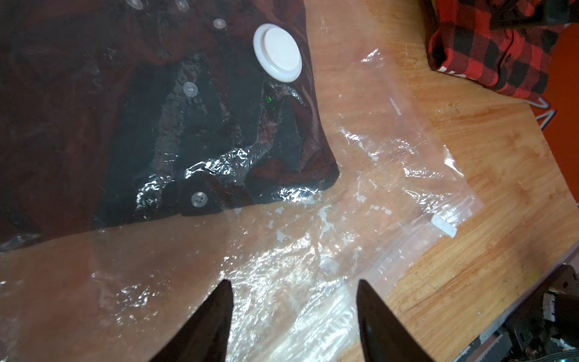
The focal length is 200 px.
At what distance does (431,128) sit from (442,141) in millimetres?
26

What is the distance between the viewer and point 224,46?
6.42 inches

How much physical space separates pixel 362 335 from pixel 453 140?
1.111 ft

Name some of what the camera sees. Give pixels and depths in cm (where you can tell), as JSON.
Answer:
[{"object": "wooden worktop", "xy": [485, 157], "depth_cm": 33.4}, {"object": "small white slider clip", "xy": [443, 225], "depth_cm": 27.1}, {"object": "dark folded shirt", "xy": [78, 109]}, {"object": "vacuum bag", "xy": [361, 157], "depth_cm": 25.1}, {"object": "white round valve cap", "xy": [277, 54], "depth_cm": 18.2}]

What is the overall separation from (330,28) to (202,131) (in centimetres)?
23.9

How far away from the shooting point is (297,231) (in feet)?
0.676

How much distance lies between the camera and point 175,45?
5.72 inches

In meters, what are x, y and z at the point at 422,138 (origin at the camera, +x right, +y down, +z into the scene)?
(0.190, -0.052, 0.294)

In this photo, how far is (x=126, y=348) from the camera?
148 mm

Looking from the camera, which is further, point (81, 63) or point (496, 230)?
point (496, 230)

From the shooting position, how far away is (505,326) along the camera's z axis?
0.269m

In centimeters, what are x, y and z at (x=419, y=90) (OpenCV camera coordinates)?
(20.0, -12.5, 31.5)

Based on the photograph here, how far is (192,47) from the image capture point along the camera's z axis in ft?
0.495

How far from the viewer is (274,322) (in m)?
0.182

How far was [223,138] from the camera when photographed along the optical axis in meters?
0.161

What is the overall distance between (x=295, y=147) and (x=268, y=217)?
0.070 metres

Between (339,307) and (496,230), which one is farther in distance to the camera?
(496,230)

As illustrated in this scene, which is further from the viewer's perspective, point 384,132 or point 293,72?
point 384,132
